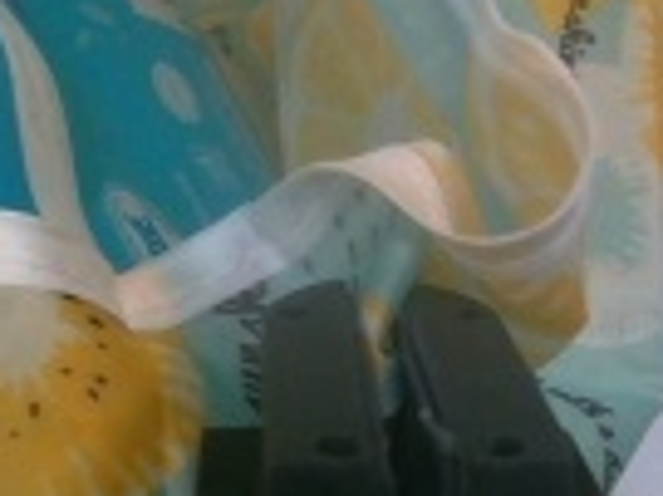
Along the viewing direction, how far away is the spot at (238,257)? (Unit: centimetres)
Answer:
12.4cm.
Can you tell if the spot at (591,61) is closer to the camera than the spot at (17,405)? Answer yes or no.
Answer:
No
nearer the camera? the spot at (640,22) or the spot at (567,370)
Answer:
Should be the spot at (567,370).
